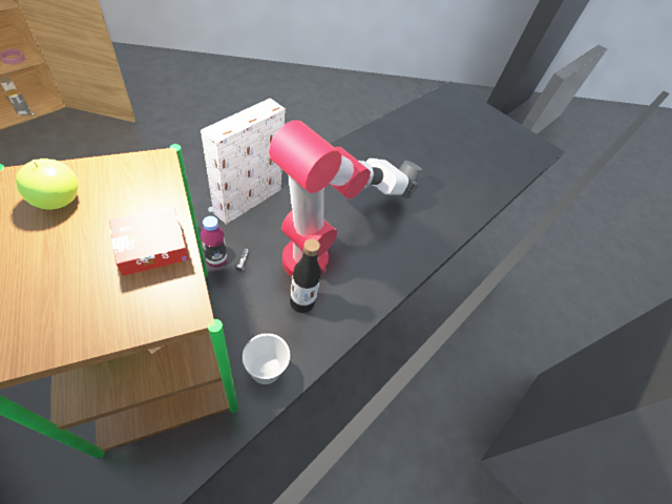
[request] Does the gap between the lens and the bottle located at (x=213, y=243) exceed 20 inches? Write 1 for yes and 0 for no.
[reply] 1
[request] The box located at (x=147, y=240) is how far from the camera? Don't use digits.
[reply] nineteen inches
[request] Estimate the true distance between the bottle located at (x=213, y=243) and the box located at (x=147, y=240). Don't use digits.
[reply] fifteen inches
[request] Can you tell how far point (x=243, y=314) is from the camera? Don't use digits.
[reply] thirty-five inches
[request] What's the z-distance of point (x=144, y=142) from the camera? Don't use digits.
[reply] eighty-five inches
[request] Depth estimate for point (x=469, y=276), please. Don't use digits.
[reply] seventy-seven inches
